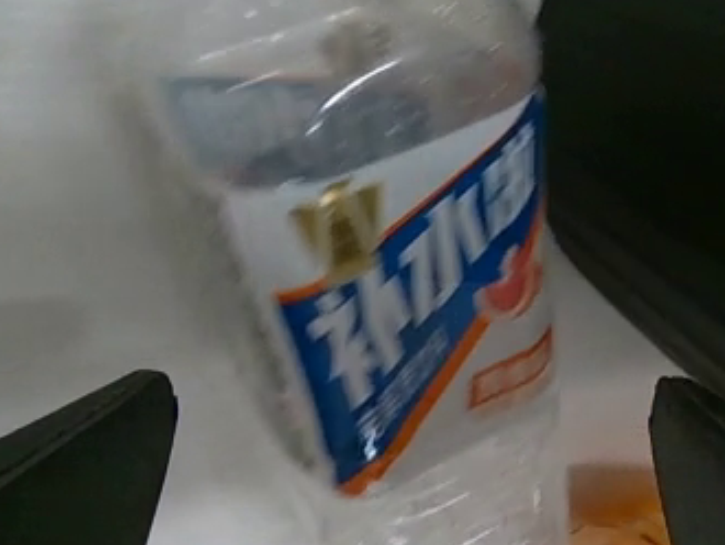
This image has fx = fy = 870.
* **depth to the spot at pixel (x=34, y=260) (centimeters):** 18.3
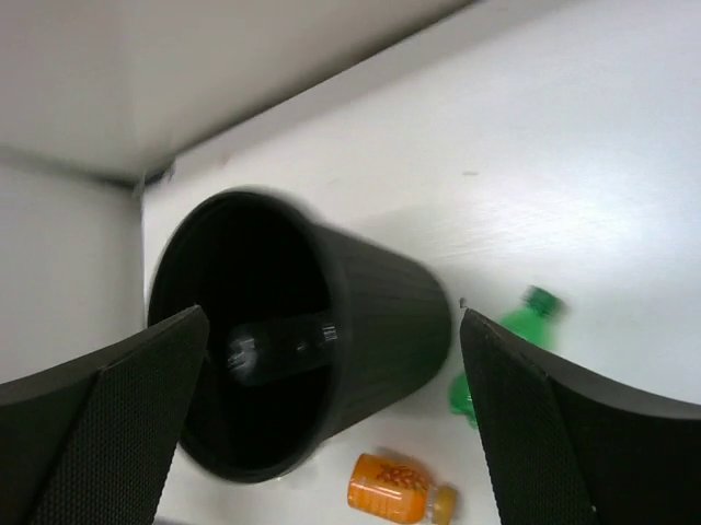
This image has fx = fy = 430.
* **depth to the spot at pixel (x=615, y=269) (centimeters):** 42.9
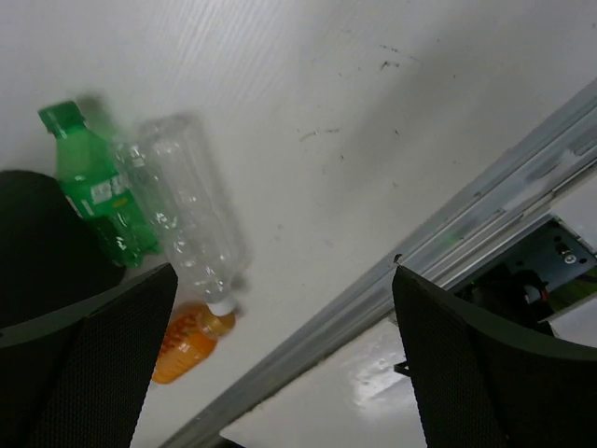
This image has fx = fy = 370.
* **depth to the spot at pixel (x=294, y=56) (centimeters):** 28.8
